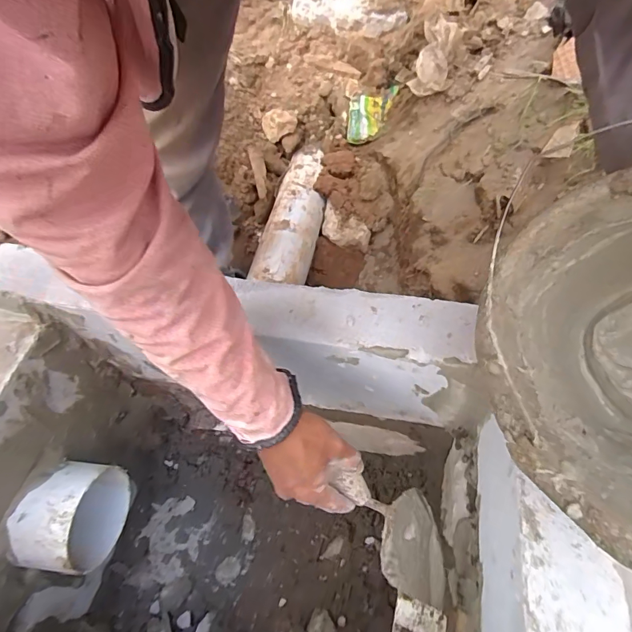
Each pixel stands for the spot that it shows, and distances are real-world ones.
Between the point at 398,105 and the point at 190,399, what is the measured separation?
76.6 centimetres

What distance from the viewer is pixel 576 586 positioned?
0.308m

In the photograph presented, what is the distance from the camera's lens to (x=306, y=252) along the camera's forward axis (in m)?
0.873

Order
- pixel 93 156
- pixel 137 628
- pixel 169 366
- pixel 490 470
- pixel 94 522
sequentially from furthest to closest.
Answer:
1. pixel 137 628
2. pixel 94 522
3. pixel 490 470
4. pixel 169 366
5. pixel 93 156

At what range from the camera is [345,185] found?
0.935m

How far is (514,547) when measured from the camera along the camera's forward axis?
0.341m

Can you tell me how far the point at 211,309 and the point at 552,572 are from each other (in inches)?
12.85

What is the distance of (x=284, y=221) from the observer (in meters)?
0.874

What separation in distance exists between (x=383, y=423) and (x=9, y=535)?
1.490 feet

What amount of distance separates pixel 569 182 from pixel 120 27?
63.3cm

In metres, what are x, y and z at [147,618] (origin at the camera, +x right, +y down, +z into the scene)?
(-0.261, 0.472, 0.695)

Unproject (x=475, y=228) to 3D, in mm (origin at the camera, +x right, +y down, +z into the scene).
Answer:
(284, -155, 714)

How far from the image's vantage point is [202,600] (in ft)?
2.356

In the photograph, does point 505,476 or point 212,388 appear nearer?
point 212,388

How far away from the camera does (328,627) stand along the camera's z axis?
26.77 inches

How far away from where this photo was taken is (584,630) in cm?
29.4

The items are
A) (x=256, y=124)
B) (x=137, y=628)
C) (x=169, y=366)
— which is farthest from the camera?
(x=256, y=124)

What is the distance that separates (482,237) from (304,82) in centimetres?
64.1

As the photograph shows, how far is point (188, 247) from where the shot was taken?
300 millimetres

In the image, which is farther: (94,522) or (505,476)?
(94,522)

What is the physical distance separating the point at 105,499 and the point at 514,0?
1105 millimetres

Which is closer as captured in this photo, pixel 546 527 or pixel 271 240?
pixel 546 527

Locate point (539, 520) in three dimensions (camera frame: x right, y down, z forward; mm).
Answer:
(182, 166, 332)
